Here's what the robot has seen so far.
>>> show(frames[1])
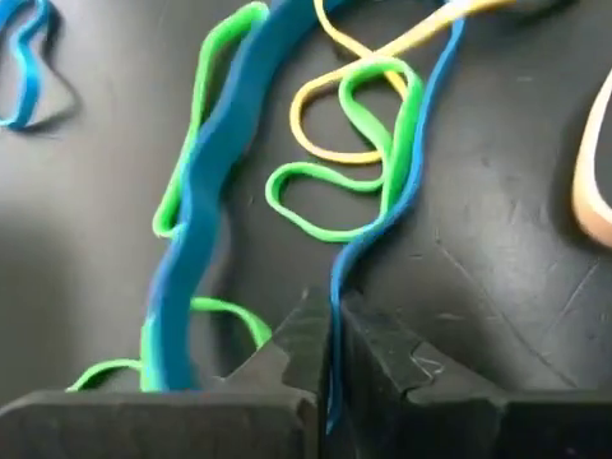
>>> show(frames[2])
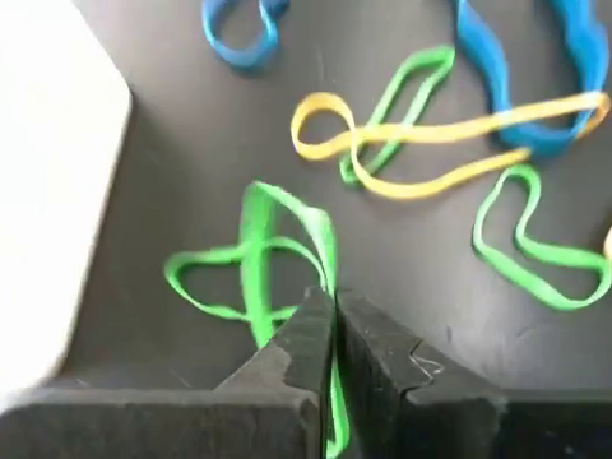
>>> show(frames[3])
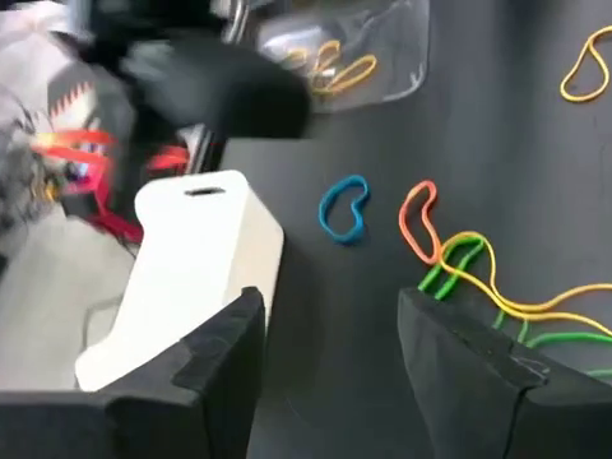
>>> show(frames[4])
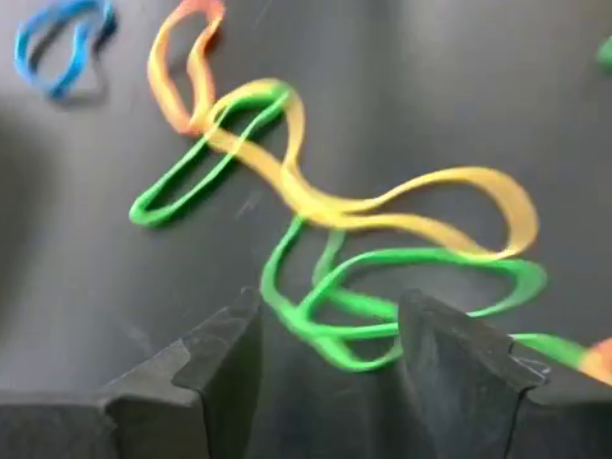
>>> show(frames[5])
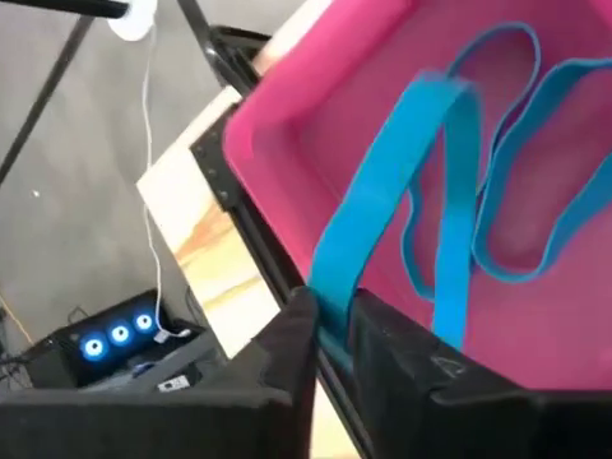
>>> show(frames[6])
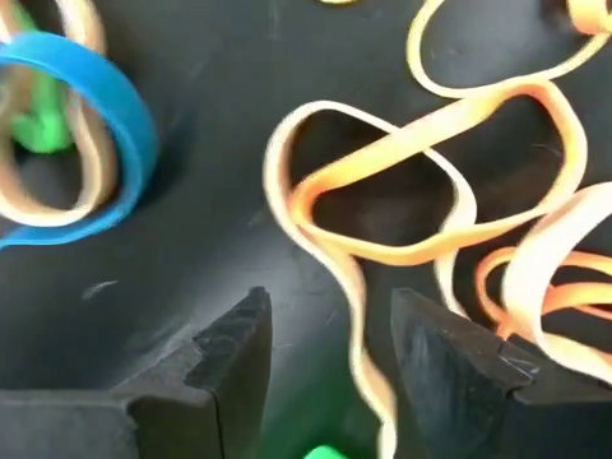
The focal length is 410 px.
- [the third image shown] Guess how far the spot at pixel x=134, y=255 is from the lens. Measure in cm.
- ~180.3cm
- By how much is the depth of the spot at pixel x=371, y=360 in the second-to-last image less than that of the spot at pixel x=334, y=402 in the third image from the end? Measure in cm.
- 5.3cm
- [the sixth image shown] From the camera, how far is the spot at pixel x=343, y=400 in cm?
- ~14.5cm
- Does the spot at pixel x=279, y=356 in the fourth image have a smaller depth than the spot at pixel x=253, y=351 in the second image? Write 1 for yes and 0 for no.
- 1
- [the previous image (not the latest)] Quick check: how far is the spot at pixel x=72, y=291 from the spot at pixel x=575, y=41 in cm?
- ~259.0cm
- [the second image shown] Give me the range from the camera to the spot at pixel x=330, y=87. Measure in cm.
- ~21.6cm
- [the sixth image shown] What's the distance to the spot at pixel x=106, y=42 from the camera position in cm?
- ~11.8cm
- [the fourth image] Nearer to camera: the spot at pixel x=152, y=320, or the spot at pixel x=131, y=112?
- The spot at pixel x=152, y=320
